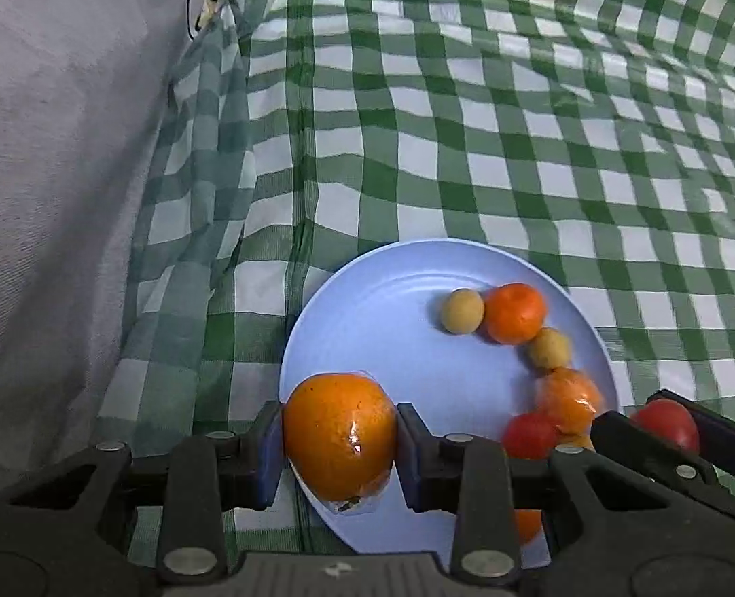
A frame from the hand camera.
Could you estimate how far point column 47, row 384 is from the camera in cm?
about 20.3 cm
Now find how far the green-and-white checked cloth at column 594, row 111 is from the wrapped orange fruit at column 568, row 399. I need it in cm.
about 30.6 cm
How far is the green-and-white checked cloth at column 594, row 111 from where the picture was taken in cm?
about 42.6 cm
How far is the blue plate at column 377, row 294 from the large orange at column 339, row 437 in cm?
about 17.2 cm
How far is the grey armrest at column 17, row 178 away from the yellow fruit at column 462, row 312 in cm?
about 24.2 cm
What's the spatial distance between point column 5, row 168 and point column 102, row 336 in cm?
about 11.5 cm
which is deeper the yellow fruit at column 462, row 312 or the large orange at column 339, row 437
the yellow fruit
